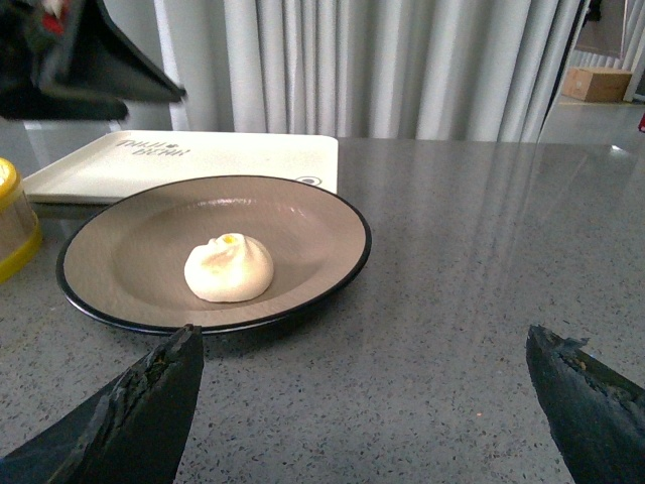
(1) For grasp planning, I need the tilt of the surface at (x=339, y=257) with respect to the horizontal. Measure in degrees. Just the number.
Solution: 25
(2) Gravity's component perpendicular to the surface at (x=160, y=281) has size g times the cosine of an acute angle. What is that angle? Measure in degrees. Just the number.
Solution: 10
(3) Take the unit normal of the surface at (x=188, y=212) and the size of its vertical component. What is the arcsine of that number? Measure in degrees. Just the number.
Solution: 59
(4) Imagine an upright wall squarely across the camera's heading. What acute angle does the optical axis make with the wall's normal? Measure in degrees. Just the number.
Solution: 30
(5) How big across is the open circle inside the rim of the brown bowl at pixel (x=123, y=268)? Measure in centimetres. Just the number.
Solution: 19.7
